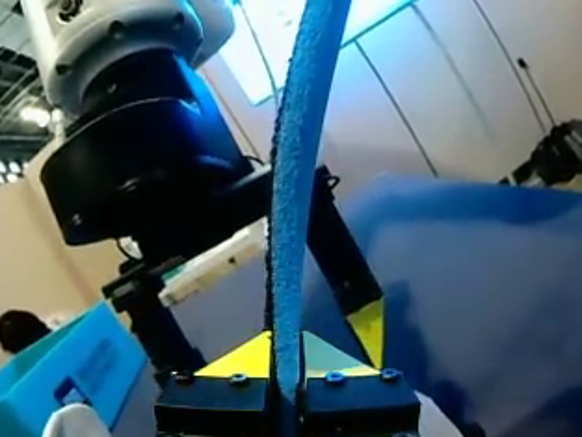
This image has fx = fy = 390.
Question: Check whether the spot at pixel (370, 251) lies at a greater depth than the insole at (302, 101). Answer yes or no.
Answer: Yes.

